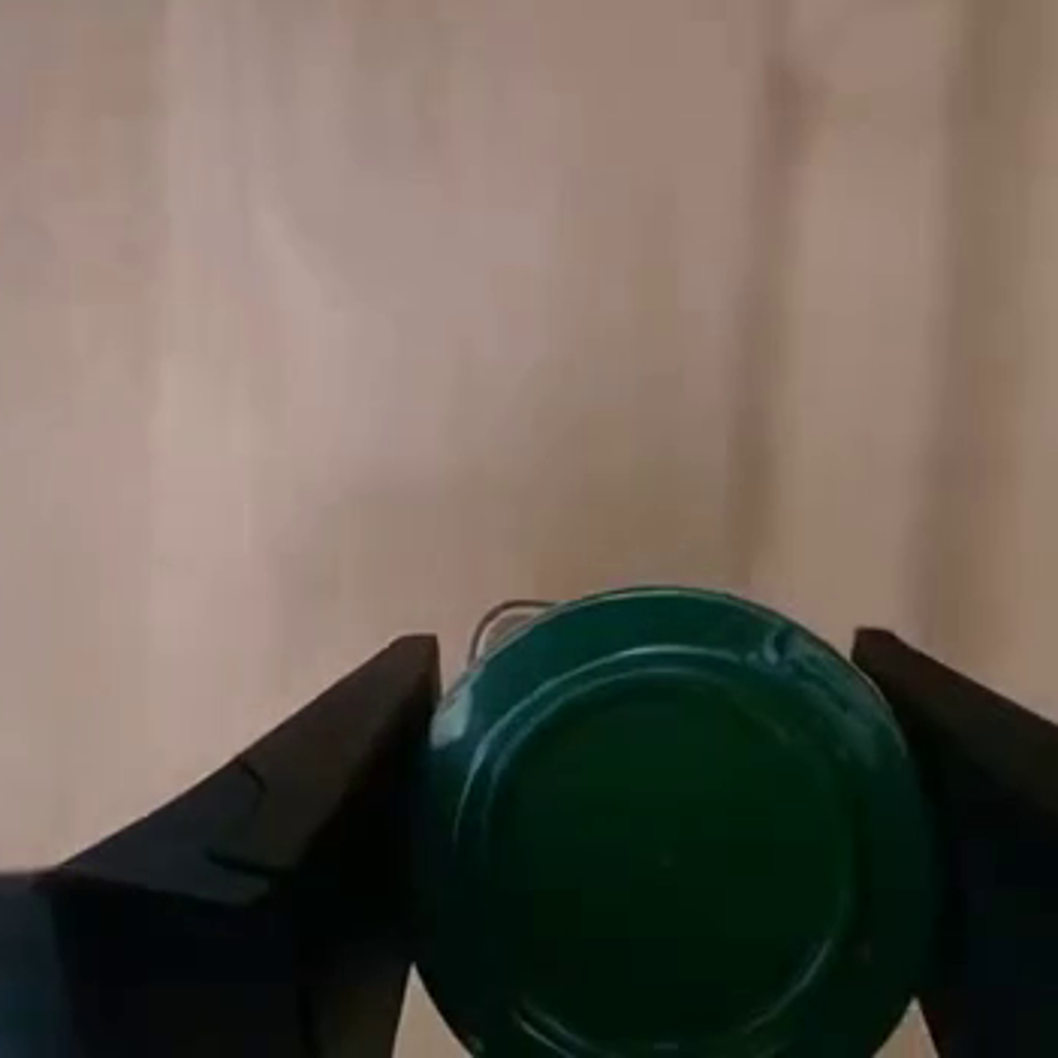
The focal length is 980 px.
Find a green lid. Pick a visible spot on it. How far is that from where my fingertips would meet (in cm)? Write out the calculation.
Where the fingertips would meet: pixel (632, 696), depth ~ 11.0 cm
Green lid: pixel (670, 863), depth ~ 8.0 cm
Ahead = object depth - fingertip depth = 8.0 - 11.0 = -3.0 cm
Right of the fingertips ~ 0.1 cm
Down from the fingertips ~ 0.9 cm
Distance = sqrt(ahead**2 + right**2 + down**2) = sqrt((-3.0)**2 + 0.1**2 + 0.9**2) = 3.1 cm
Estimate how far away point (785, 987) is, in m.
0.080
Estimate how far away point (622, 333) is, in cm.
23.3
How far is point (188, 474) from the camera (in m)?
0.231
